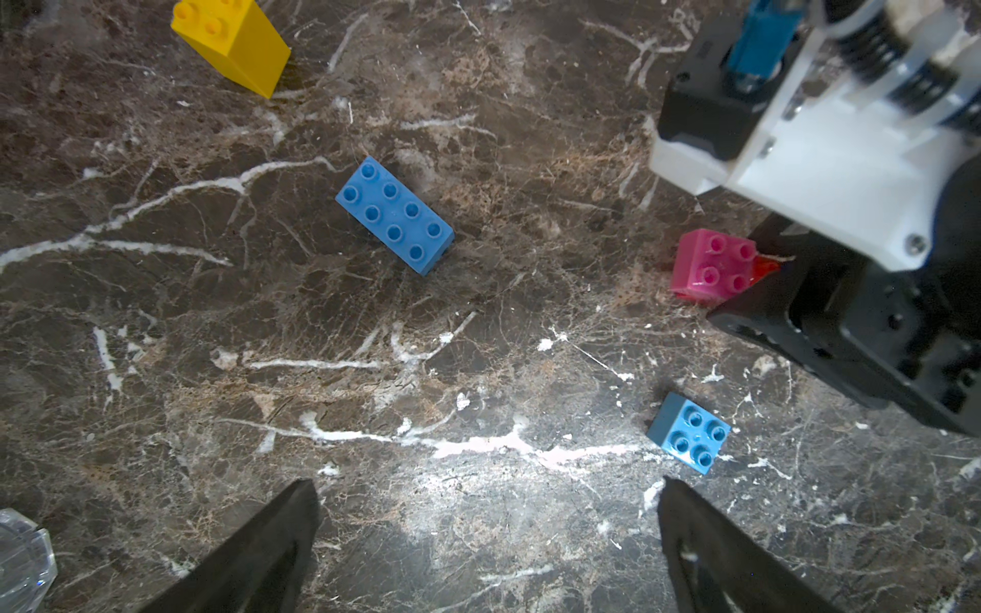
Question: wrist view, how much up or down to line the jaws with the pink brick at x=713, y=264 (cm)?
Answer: up 2.3 cm

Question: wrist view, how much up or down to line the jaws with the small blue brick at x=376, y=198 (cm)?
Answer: up 5.1 cm

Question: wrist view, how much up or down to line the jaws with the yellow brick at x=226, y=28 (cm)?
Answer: up 12.9 cm

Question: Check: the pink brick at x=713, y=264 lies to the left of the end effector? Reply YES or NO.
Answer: NO

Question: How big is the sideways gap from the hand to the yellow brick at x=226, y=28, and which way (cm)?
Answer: left 13.3 cm

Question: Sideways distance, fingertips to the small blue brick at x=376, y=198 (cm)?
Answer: left 6.3 cm

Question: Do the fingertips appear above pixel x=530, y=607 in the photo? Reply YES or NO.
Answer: YES

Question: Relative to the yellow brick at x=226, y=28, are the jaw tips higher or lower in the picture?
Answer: lower

